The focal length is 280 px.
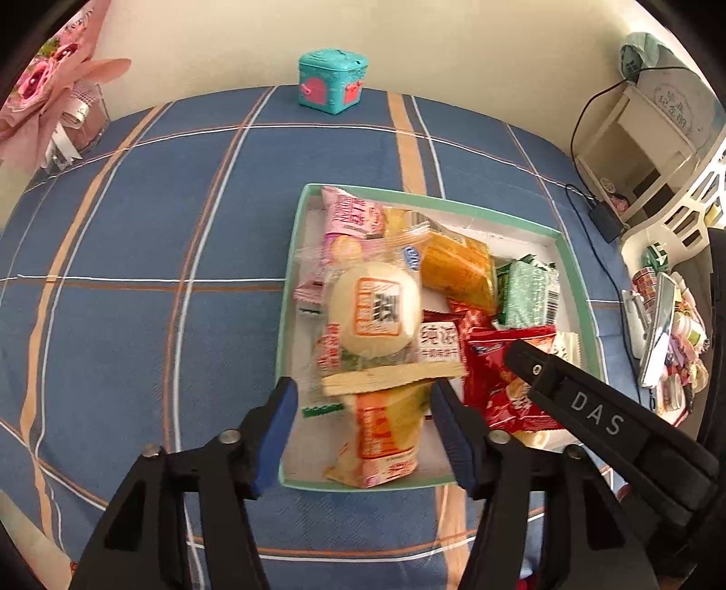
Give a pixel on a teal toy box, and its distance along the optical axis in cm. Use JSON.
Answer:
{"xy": [331, 86], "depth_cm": 27.2}

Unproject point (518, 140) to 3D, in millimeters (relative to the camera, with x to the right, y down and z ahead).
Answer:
(289, -318, 383)

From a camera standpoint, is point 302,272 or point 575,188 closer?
point 302,272

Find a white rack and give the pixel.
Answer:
(657, 149)

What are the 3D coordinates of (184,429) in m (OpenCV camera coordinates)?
(-0.129, 0.085, 0.159)

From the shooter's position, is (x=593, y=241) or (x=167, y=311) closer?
(x=167, y=311)

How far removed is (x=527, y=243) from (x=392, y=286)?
8.99 inches

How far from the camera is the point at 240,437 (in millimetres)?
74

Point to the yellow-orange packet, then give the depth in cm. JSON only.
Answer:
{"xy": [386, 431], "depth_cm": 11.7}

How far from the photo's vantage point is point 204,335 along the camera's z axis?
188mm

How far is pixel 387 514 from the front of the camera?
15.6 cm

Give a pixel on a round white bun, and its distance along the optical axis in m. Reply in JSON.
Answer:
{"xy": [374, 308], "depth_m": 0.137}

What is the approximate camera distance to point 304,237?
0.222m

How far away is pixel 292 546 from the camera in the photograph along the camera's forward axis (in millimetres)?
136

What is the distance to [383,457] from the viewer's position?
0.125 metres

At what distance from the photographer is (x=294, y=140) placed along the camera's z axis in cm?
27.5

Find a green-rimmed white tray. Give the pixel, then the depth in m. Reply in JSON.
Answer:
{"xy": [292, 254], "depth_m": 0.191}

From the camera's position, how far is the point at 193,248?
21.2cm

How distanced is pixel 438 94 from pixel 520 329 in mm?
465

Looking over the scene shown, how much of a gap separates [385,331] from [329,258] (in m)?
0.072

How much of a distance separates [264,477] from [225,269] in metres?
0.184

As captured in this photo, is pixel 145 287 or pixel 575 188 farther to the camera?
pixel 575 188
